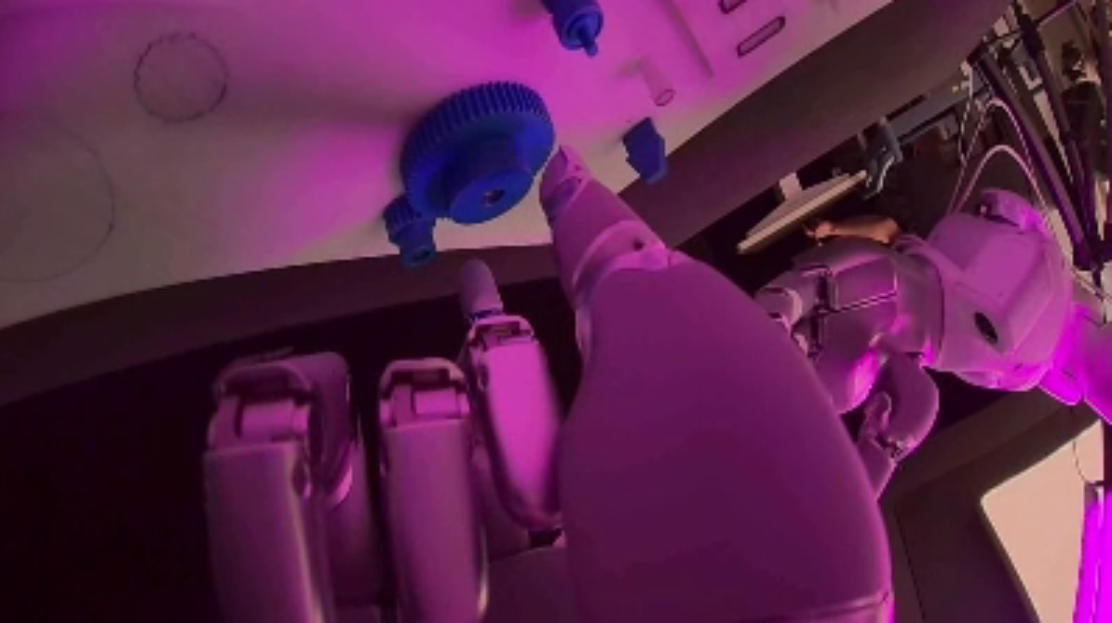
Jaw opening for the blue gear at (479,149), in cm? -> 5.7cm or so.
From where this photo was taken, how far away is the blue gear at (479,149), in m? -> The depth is 0.126m.
